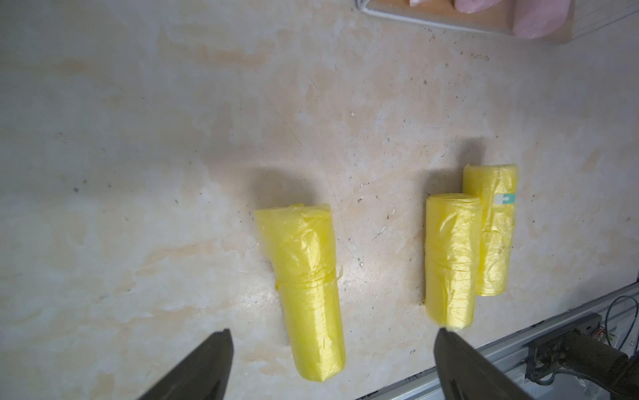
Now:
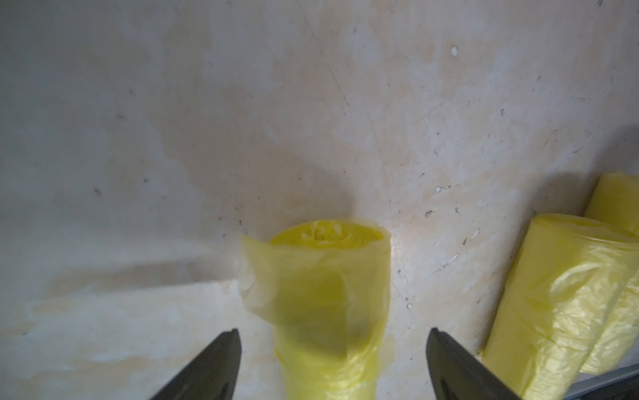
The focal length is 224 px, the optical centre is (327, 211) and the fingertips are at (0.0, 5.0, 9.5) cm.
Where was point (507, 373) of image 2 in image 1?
[437, 305]
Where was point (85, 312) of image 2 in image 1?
[163, 275]
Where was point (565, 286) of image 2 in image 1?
[445, 231]
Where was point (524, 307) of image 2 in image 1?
[432, 252]
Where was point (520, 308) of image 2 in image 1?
[430, 254]
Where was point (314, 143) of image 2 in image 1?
[286, 166]
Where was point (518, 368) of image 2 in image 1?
[440, 296]
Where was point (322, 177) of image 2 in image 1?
[293, 184]
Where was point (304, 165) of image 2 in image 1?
[282, 178]
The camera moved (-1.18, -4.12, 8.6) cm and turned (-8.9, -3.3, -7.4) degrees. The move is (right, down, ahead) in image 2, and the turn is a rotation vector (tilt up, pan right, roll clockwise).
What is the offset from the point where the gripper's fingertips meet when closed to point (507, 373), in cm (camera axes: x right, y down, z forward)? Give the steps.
Same point in image 1: (437, 305)
Lens distortion: small
With the camera's turn undone = (437, 305) rotated by (8.9, 3.3, 7.4) degrees = (436, 282)
Shift in y = 282 - 373 = -91 px
Pixels from centre = 282 - 211 = 71 px
Depth = (focal length * move down - pixels from centre * move ahead) / shift = (224 * (-4.12) - 71 * 8.6) / (-91) = (-922.88 - 610.6) / (-91) = -1533.48 / (-91) = 16.9 cm
Right of the camera ~ 13.6 cm
Down from the camera ~ 11.5 cm
From the fingertips = (right, down, depth) - fingertips = (13.6, 11.5, 16.9) - (0.0, 5.0, 9.5) = (13.6, 6.5, 7.4) cm
Between the fingers? no
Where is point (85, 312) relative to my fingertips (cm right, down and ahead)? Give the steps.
Same point in image 1: (163, 275)
Lens distortion: small
With the camera's turn undone = (163, 275) rotated by (8.9, 3.3, 7.4) degrees = (181, 218)
Shift in x = 181 - 85 = 96 px
Pixels from centre = 181 - 327 = -146 px
Depth = (focal length * move right - pixels from centre * move ahead) / shift = (224 * (-1.18) - (-146) * 8.6) / 96 = (-264.32 - (-1255.6)) / 96 = 991.28 / 96 = 10.3 cm
Right of the camera ~ -11.2 cm
Down from the camera ~ 4.3 cm
From the fingertips = (right, down, depth) - fingertips = (-11.2, 4.3, 10.3) - (0.0, 5.0, 9.5) = (-11.2, -0.7, 0.8) cm
Between the fingers? no
